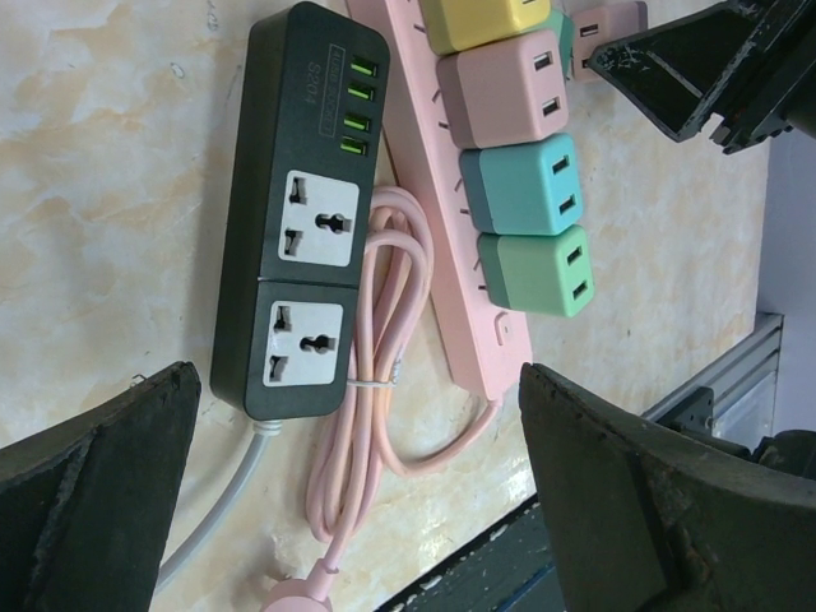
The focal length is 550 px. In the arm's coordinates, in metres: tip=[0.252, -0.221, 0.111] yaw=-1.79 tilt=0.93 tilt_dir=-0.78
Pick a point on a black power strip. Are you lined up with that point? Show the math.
Black power strip: pixel (315, 73)
Where the gripper would land, going straight down: (243, 338)
Offset right in the image: about 0.026 m
Offset up in the image: about 0.099 m
Image right, in the arm's axes = (cos(yaw), sin(yaw)) = (cos(-1.79), sin(-1.79)) = (-0.217, -0.976)
Image up, in the arm's axes = (-sin(yaw), cos(yaw)) = (0.976, -0.217)
Move = offset right * image right + offset up * image up = 0.026 * (-0.217, -0.976) + 0.099 * (0.976, -0.217) = (0.091, -0.047) m
Target = tip + move = (0.252, -0.221) + (0.091, -0.047) = (0.343, -0.268) m
Distance to move = sqrt(0.091^2 + (-0.047)^2) = 0.102 m
Lined up (within 0.02 m)? 0.102 >= 0.02, so no
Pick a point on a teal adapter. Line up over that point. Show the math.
Teal adapter: pixel (522, 181)
Where the gripper would land, going straight down: (243, 338)
Offset right in the image: about 0.113 m
Offset up in the image: about 0.063 m
Image right, in the arm's axes = (cos(yaw), sin(yaw)) = (cos(-1.79), sin(-1.79)) = (-0.217, -0.976)
Image up, in the arm's axes = (-sin(yaw), cos(yaw)) = (0.976, -0.217)
Move = offset right * image right + offset up * image up = 0.113 * (-0.217, -0.976) + 0.063 * (0.976, -0.217) = (0.037, -0.124) m
Target = tip + move = (0.252, -0.221) + (0.037, -0.124) = (0.289, -0.345) m
Distance to move = sqrt(0.037^2 + (-0.124)^2) = 0.129 m
Lined up already (within 0.02 m)? 0.129 >= 0.02, so no
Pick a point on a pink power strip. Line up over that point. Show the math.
Pink power strip: pixel (485, 330)
Where the gripper would land, going straight down: (243, 338)
Offset right in the image: about 0.137 m
Offset up in the image: about -0.009 m
Image right, in the arm's axes = (cos(yaw), sin(yaw)) = (cos(-1.79), sin(-1.79)) = (-0.217, -0.976)
Image up, in the arm's axes = (-sin(yaw), cos(yaw)) = (0.976, -0.217)
Move = offset right * image right + offset up * image up = 0.137 * (-0.217, -0.976) + (-0.009) * (0.976, -0.217) = (-0.039, -0.132) m
Target = tip + move = (0.252, -0.221) + (-0.039, -0.132) = (0.213, -0.353) m
Distance to move = sqrt((-0.039)^2 + (-0.132)^2) = 0.138 m
Lined up already (within 0.02 m)? 0.138 >= 0.02, so no
